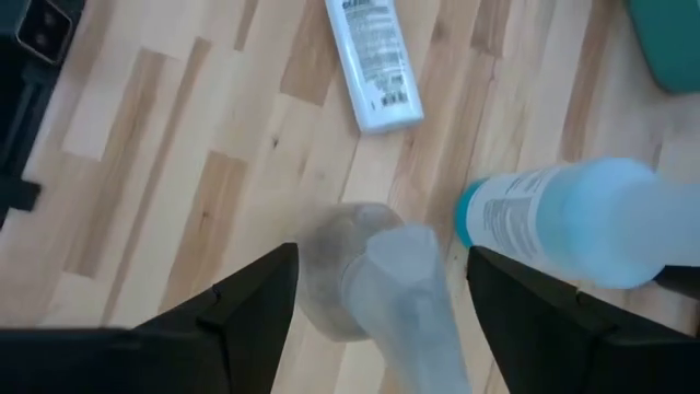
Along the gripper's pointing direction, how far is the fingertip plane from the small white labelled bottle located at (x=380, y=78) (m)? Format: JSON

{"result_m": 0.252}

